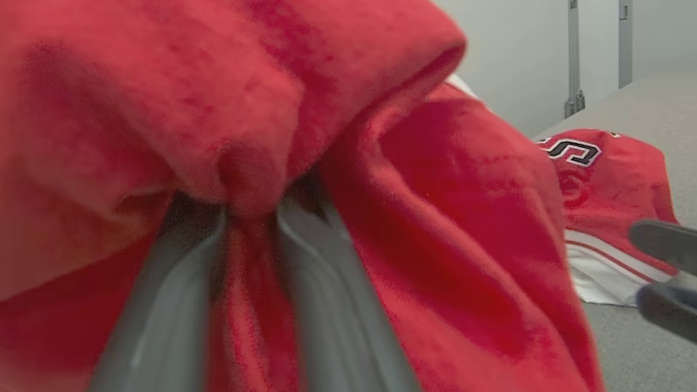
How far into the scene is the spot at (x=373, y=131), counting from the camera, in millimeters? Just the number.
86
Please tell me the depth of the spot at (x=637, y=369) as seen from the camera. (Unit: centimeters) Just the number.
42.1
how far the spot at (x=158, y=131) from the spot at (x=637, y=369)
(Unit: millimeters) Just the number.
444
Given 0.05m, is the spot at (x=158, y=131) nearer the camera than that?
No
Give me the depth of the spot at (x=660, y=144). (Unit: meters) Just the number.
0.741
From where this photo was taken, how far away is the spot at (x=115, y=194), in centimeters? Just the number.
7.2
